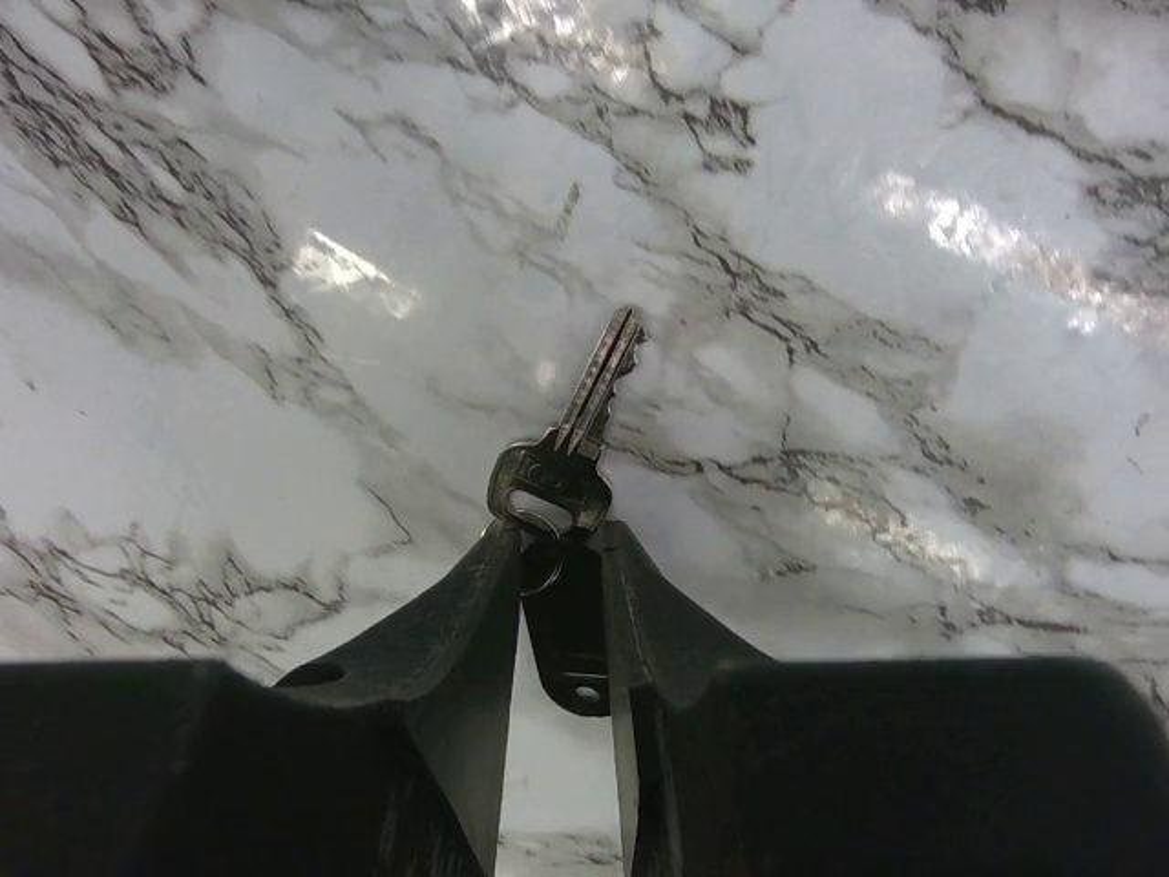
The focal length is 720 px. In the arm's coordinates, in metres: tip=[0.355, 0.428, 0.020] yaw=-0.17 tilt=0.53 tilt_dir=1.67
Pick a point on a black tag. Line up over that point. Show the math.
Black tag: pixel (570, 631)
Where the gripper would land: (560, 537)
Gap right in the image ~ 0.002 m
Gap up in the image ~ -0.023 m
Image right, in the arm's axes = (cos(yaw), sin(yaw)) = (cos(-0.17), sin(-0.17)) = (0.986, -0.169)
Image up, in the arm's axes = (-sin(yaw), cos(yaw)) = (0.169, 0.986)
Move = gap right * image right + gap up * image up = 0.002 * (0.986, -0.169) + (-0.023) * (0.169, 0.986) = (-0.002, -0.023) m
Goal = tip + move = (0.355, 0.428) + (-0.002, -0.023) = (0.353, 0.405) m
Distance to move = sqrt((-0.002)**2 + (-0.023)**2) = 0.023 m
Already lined up (within 0.02 m)? 0.023 >= 0.02, so no
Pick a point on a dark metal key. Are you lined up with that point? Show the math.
Dark metal key: pixel (581, 430)
Where the gripper would land: (560, 537)
Gap right in the image ~ 0.004 m
Gap up in the image ~ 0.022 m
Image right, in the arm's axes = (cos(yaw), sin(yaw)) = (cos(-0.17), sin(-0.17)) = (0.986, -0.169)
Image up, in the arm's axes = (-sin(yaw), cos(yaw)) = (0.169, 0.986)
Move = gap right * image right + gap up * image up = 0.004 * (0.986, -0.169) + 0.022 * (0.169, 0.986) = (0.008, 0.021) m
Goal = tip + move = (0.355, 0.428) + (0.008, 0.021) = (0.363, 0.449) m
Distance to move = sqrt(0.008**2 + 0.021**2) = 0.022 m
Lined up (within 0.02 m)? 0.022 >= 0.02, so no
